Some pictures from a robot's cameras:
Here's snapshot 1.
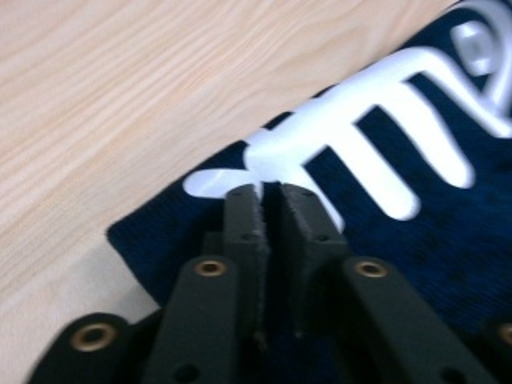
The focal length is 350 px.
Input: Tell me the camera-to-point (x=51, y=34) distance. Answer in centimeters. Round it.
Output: 18
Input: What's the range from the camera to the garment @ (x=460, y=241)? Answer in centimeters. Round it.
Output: 15
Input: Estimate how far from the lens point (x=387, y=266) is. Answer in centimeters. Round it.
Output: 7
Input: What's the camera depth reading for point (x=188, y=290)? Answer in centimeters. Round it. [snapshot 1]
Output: 6
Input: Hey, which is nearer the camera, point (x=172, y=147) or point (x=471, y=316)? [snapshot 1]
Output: point (x=471, y=316)
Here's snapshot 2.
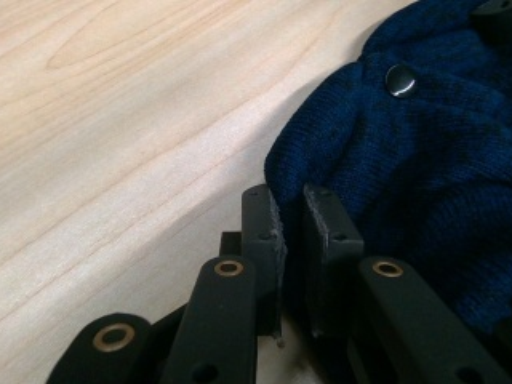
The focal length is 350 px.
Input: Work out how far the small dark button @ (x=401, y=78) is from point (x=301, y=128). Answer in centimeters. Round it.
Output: 4
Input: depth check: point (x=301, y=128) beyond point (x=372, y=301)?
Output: Yes
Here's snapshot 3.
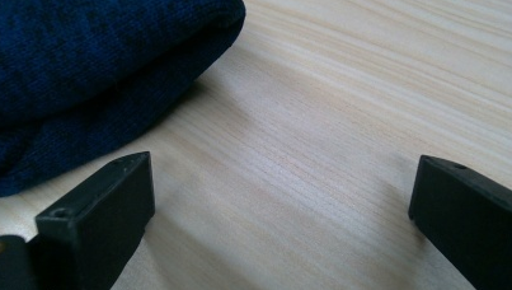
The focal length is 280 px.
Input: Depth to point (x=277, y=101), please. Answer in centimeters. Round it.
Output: 12
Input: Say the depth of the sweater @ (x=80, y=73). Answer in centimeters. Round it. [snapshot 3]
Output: 9
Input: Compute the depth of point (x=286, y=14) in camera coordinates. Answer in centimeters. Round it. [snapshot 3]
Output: 15
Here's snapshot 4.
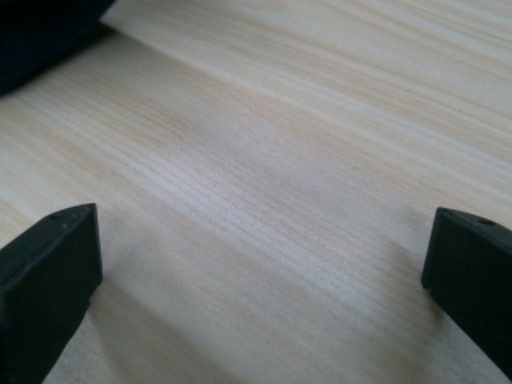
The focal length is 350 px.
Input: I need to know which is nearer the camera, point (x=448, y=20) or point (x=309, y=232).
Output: point (x=309, y=232)
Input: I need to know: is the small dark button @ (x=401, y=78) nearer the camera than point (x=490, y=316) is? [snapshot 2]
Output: No
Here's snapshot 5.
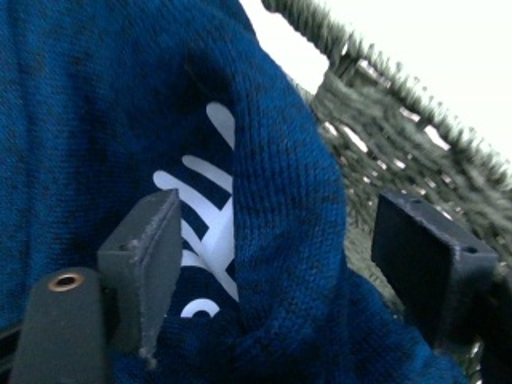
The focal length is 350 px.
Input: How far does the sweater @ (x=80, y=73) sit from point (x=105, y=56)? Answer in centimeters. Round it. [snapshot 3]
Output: 1
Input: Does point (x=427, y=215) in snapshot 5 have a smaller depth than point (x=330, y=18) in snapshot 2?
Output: Yes
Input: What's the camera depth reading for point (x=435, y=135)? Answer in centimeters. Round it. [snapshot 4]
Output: 13
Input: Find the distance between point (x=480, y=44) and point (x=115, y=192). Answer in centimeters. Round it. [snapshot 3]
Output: 17
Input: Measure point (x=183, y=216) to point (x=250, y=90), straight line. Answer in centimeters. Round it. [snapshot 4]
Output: 6
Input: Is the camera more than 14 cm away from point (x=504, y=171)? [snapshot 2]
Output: No
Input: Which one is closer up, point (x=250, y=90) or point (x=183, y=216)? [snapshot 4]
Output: point (x=183, y=216)
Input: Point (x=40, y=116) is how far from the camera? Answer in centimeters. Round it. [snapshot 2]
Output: 12
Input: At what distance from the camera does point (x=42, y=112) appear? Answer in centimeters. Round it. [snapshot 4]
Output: 12
